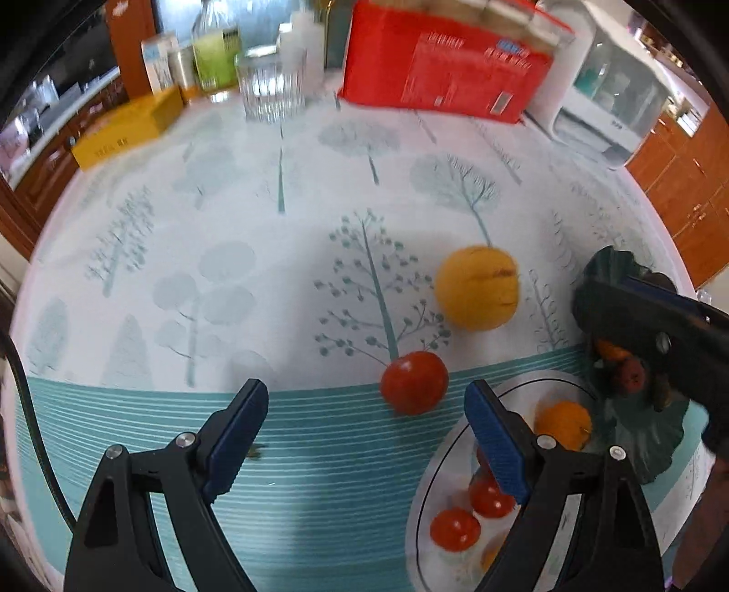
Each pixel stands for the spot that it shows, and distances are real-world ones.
Distance between the spot at pixel x=353, y=235 and the spot at pixel x=471, y=312 please
Answer: 0.102 meters.
farther from camera: the red tomato located at x=414, y=381 or the spot at pixel x=449, y=147?
Answer: The spot at pixel x=449, y=147.
Give the depth of the spot at pixel x=513, y=301 relative to the camera.
Answer: 0.138 meters.
Find a yellow round fruit and give the pixel.
Answer: x=476, y=287
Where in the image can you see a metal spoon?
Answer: I can't tell, because I don't see any metal spoon.
